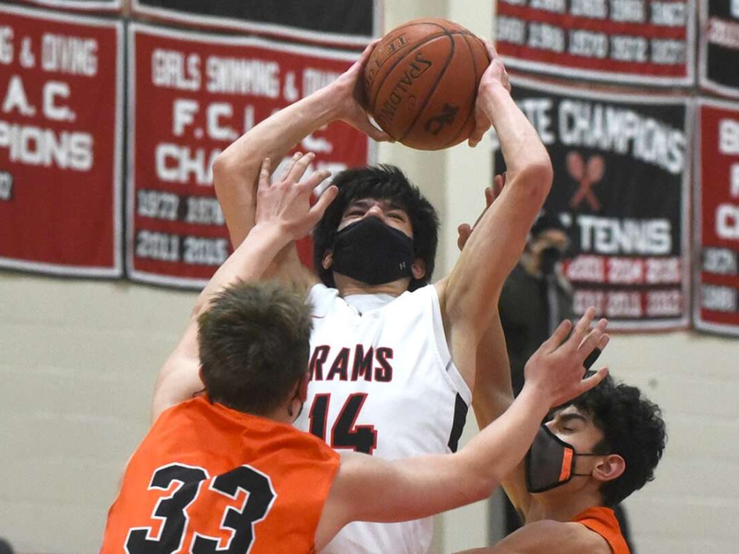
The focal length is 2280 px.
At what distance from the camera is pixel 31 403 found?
11.7 meters

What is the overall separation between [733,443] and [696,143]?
1.78 meters

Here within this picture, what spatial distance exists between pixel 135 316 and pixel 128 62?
1.34 m

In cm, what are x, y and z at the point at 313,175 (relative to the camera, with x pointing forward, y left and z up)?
(599, 15, 27)

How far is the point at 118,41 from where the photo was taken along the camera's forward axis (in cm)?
1204

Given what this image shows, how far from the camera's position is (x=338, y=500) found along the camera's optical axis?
4618mm

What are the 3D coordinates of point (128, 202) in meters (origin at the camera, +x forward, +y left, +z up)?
(11.99, 1.26, 0.39)

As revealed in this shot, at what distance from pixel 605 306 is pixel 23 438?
342cm

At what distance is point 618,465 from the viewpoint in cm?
623

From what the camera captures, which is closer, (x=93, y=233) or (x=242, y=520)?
(x=242, y=520)

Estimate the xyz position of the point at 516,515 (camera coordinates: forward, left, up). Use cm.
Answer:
(1093, -70, -114)

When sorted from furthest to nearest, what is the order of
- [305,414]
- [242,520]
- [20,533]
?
1. [20,533]
2. [305,414]
3. [242,520]

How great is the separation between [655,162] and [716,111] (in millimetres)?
573

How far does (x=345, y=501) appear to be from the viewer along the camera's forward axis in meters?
4.63

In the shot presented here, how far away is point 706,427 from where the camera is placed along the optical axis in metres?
13.0

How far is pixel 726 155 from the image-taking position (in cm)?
1347

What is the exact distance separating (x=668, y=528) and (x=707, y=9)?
10.2 feet

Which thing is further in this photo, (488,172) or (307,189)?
(488,172)

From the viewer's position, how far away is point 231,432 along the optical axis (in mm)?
4626

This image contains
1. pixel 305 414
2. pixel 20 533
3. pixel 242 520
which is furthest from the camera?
pixel 20 533

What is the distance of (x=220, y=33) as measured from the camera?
1228cm

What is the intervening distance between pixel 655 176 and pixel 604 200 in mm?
405
